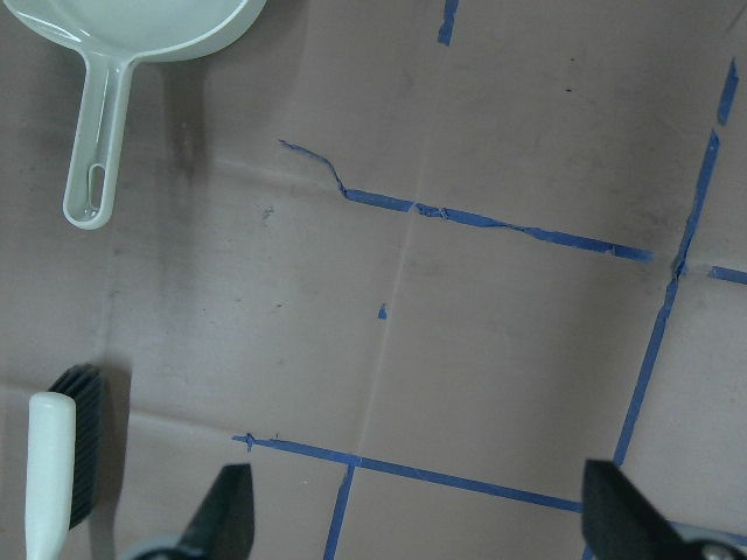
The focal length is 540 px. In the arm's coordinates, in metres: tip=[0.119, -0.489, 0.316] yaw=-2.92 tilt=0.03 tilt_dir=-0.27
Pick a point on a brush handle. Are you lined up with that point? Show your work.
Brush handle: at (50, 467)
Going straight down, the gripper lands at: (401, 310)
Gap right in the picture ≈ -0.298 m
Gap up in the picture ≈ -0.123 m
Picture right, in the arm's axes = (cos(yaw), sin(yaw)) = (cos(-2.92), sin(-2.92)) = (-0.976, -0.220)
Picture up, in the arm's axes = (-sin(yaw), cos(yaw)) = (0.220, -0.976)
Move = gap right × picture right + gap up × picture up = -0.298 × (-0.976, -0.220) + (-0.123) × (0.220, -0.976) = (0.264, 0.186) m
New position = tip + move = (0.119, -0.489) + (0.264, 0.186) = (0.383, -0.303) m
Length of the move = √(0.264² + 0.186²) = 0.323 m
Lined up (within 0.02 m)? 0.323 ≥ 0.02, so no
